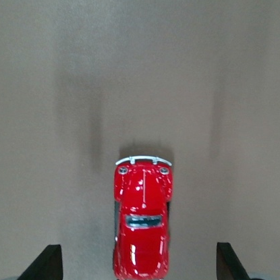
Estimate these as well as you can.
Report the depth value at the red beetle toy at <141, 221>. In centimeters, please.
It's 19.1cm away.

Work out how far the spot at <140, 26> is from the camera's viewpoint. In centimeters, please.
It's roughly 19.7cm from the lens.

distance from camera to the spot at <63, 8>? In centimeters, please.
19.3cm or so.

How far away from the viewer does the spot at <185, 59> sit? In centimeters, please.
20.3cm, roughly.

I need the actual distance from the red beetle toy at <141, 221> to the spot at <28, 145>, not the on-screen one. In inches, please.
~4.1in

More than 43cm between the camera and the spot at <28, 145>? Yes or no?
no

